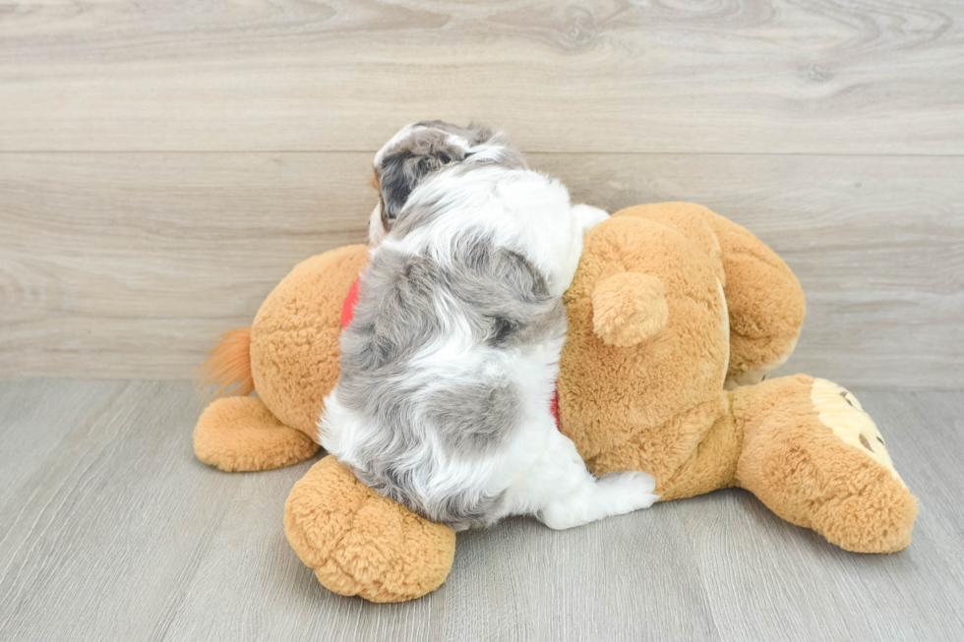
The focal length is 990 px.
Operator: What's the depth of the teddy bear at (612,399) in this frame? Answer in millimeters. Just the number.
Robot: 626
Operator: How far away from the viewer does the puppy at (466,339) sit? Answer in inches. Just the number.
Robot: 22.5
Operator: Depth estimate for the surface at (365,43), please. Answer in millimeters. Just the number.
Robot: 722
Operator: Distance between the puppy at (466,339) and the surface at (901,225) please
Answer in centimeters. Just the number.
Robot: 38.9
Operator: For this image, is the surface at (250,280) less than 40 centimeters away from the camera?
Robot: nope
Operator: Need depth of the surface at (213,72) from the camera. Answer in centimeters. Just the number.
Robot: 74.0
